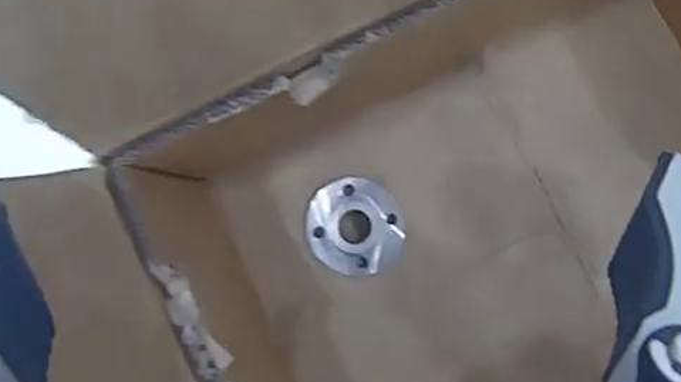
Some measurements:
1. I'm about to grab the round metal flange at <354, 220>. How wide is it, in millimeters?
About 57 millimeters.
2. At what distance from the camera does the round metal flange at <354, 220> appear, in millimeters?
Roughly 394 millimeters.
